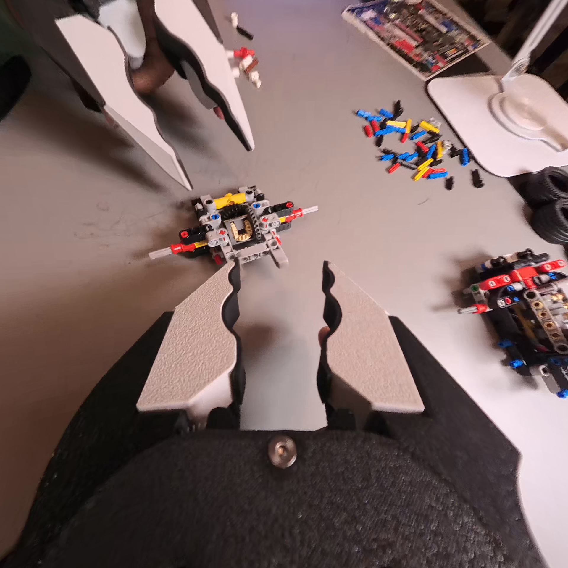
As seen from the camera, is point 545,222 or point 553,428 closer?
point 553,428

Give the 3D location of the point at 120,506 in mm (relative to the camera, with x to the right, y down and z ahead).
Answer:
(-29, 39, 42)

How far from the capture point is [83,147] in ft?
0.68

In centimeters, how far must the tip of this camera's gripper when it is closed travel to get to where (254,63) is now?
27.2

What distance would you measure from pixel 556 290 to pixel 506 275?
0.04 meters

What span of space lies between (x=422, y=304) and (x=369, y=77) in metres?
0.30

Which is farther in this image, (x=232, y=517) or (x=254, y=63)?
(x=254, y=63)

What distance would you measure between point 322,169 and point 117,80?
16.9cm

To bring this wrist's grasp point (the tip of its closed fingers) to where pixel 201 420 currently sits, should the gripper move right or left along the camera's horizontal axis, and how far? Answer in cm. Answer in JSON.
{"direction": "left", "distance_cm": 2.3}

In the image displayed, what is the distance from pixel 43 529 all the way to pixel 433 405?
0.09 metres

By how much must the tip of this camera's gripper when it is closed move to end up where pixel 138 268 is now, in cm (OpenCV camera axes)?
(-10.8, 0.3, 2.5)

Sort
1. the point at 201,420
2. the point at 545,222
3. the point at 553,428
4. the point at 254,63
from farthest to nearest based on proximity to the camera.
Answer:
the point at 254,63 > the point at 545,222 > the point at 553,428 > the point at 201,420

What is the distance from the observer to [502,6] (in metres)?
1.66

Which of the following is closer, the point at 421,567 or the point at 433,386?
the point at 421,567

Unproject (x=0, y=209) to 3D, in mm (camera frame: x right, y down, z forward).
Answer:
(-210, -55, 177)

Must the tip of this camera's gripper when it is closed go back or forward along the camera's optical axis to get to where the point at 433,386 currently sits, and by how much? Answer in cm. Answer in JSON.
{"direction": "back", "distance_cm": 8.6}

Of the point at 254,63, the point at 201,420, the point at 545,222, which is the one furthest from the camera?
the point at 254,63

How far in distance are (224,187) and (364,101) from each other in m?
0.21

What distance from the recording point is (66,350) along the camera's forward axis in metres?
0.15

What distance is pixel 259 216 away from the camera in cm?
18.3

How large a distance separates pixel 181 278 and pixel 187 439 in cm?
14.6

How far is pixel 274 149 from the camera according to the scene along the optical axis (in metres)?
0.24

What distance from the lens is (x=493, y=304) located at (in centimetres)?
18.6

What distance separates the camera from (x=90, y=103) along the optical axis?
21.1 centimetres

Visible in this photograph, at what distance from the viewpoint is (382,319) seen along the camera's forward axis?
0.295 feet

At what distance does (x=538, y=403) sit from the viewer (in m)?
0.19

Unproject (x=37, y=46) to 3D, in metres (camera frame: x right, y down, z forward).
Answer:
(-0.246, -0.237, 0.238)
